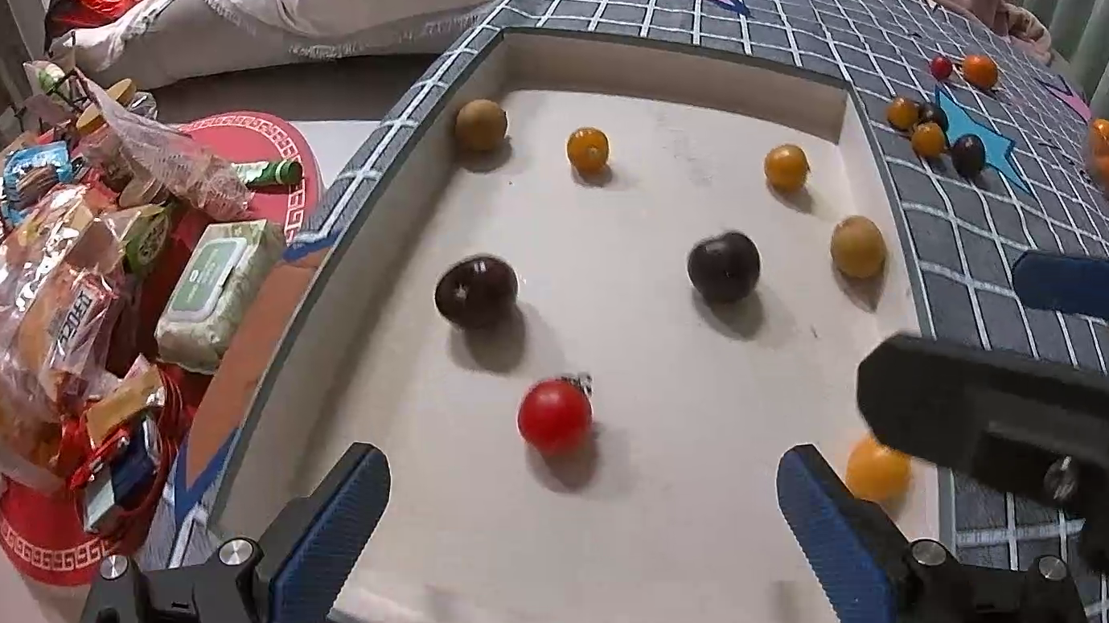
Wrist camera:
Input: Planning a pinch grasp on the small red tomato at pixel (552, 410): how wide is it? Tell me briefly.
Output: Looks like 21 mm.
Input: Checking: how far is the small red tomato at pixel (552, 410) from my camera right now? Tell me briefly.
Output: Depth: 139 mm.
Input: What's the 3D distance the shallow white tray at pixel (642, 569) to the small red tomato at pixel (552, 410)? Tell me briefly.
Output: Close to 55 mm.
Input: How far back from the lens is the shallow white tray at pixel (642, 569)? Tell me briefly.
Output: Roughly 130 mm.
